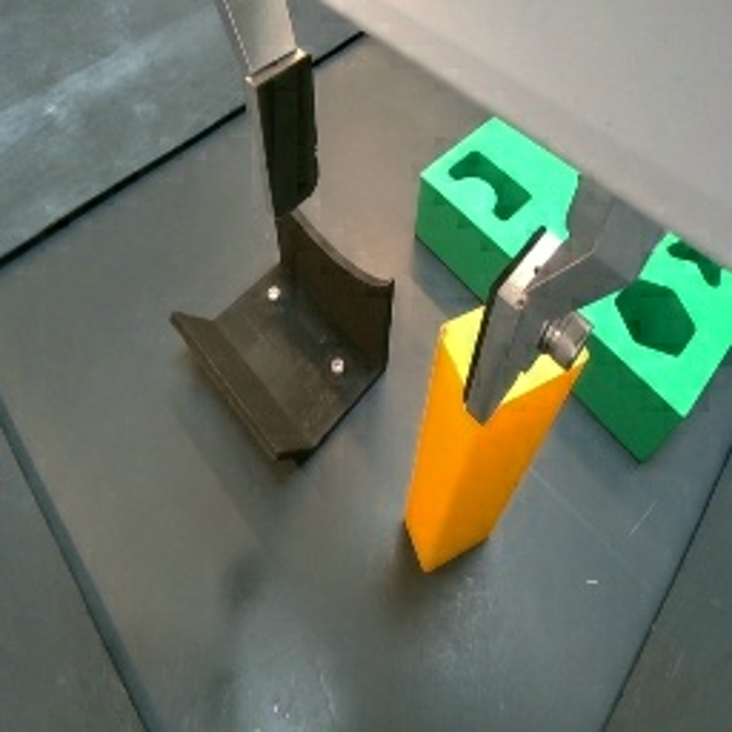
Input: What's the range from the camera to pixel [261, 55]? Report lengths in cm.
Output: Looks like 13.1 centimeters.
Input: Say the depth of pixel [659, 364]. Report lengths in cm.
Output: Around 28.7 centimeters.
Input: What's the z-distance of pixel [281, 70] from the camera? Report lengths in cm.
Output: Its depth is about 13.5 centimeters.
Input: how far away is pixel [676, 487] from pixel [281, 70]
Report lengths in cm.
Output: roughly 32.3 centimeters
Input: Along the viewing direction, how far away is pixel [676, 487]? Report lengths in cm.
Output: Depth: 30.4 centimeters.
